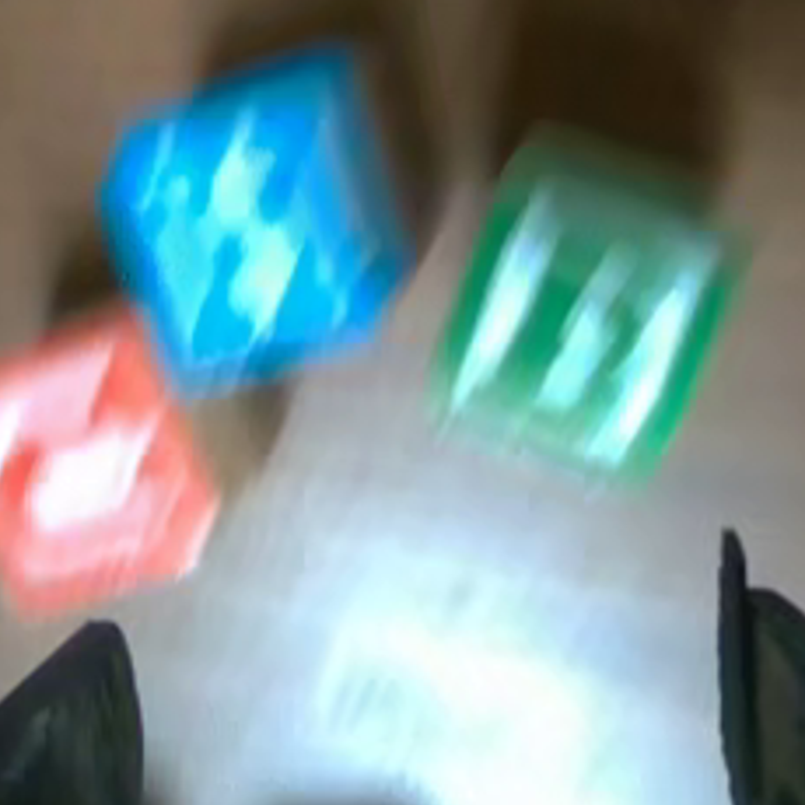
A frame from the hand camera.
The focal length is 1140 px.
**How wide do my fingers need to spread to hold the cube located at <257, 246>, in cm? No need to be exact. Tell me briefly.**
Width-wise, the cube located at <257, 246> comes in at 4 cm.

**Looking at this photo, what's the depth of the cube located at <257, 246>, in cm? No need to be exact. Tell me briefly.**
Relative to the camera, the cube located at <257, 246> sits at a depth of 14 cm.

